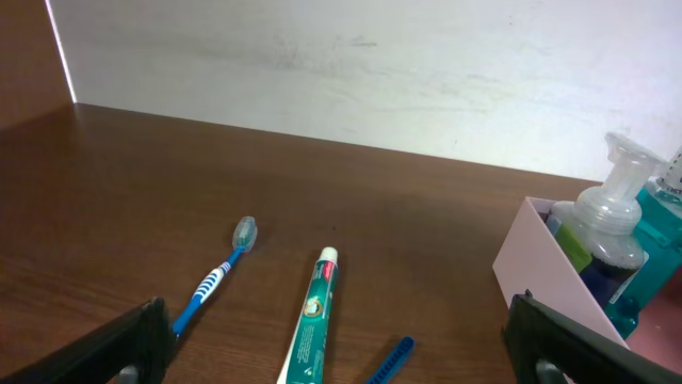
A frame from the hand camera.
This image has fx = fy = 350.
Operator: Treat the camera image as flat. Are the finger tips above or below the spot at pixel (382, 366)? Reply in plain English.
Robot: In the camera image, the finger tips are above the spot at pixel (382, 366).
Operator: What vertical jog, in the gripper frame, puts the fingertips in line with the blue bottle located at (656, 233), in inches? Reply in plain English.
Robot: Move 2.7 inches down.
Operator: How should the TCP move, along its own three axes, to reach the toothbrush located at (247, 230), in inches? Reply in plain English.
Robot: You'd move 3.8 inches left, 4.6 inches down and 9.0 inches forward.
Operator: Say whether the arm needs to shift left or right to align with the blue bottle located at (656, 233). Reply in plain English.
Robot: The blue bottle located at (656, 233)? right.
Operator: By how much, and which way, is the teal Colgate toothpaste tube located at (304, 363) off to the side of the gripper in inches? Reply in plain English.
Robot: Maybe 1.0 inches left.
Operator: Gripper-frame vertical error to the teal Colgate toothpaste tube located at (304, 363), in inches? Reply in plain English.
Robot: The gripper should go 5.7 inches down.
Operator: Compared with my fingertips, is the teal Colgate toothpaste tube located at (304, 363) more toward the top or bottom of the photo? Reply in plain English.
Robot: The teal Colgate toothpaste tube located at (304, 363) is nearer the bottom of the photo than the fingertips.
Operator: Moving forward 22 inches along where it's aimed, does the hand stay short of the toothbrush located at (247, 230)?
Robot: no
